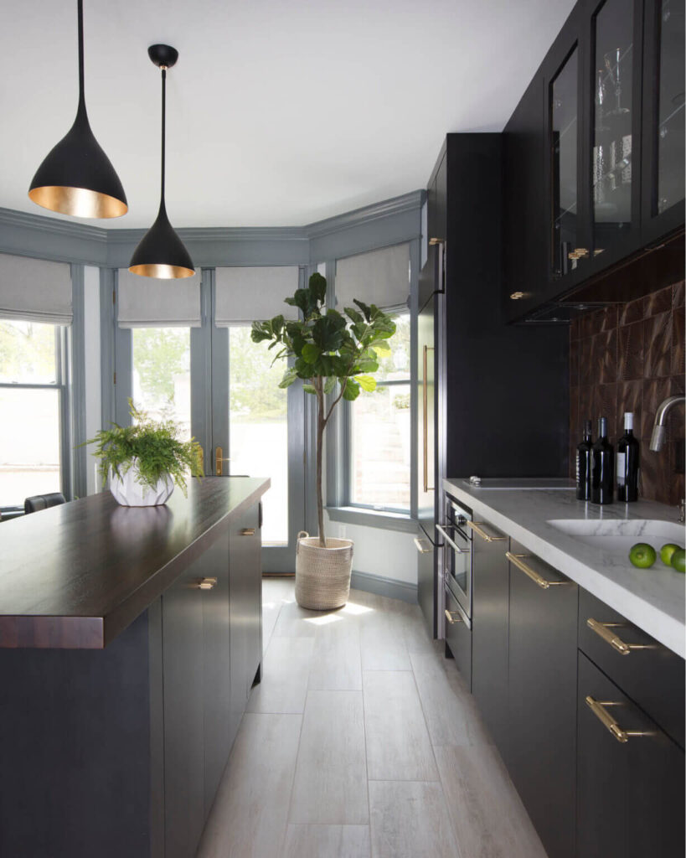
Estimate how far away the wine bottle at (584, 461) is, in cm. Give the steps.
Opposite edges: (585, 423), (582, 501)
Physical span ≈ 30.0 cm
Span in the image = √((585 − 582)² + (501 − 423)²) = 78 px
Focal length ≈ 600 px
Distance = focal length × physical span / span in the image = 600 × 30.0 / 78 = 230.8 cm
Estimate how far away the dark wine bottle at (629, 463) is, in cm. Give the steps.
Opposite edges: (628, 412), (627, 503)
Physical span ≈ 33.6 cm
Span in the image = √((628 − 627)² + (503 − 412)²) = 91 px
Distance = focal length × physical span / span in the image = 600 × 33.6 / 91 = 221.5 cm
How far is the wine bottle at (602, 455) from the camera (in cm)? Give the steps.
Opposite edges: (604, 417), (601, 505)
Physical span ≈ 32.6 cm
Span in the image = √((604 − 601)² + (505 − 417)²) = 88 px
Distance = focal length × physical span / span in the image = 600 × 32.6 / 88 = 222.3 cm
